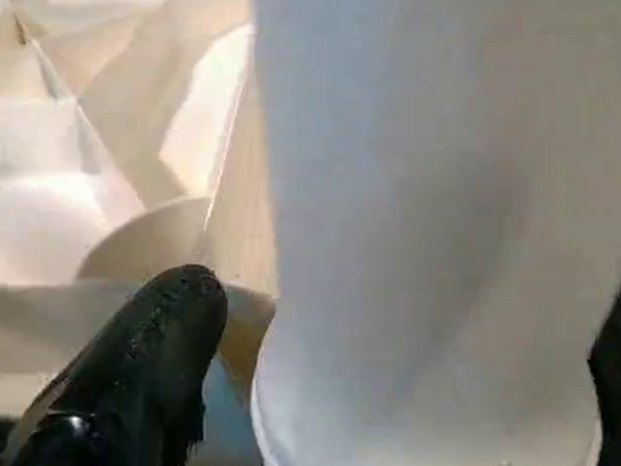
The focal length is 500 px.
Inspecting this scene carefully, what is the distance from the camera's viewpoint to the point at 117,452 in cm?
5.6

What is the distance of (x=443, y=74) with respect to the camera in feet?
0.134

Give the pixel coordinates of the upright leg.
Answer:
(436, 233)

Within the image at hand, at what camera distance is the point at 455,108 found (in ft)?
0.137

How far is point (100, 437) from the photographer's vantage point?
0.178 ft
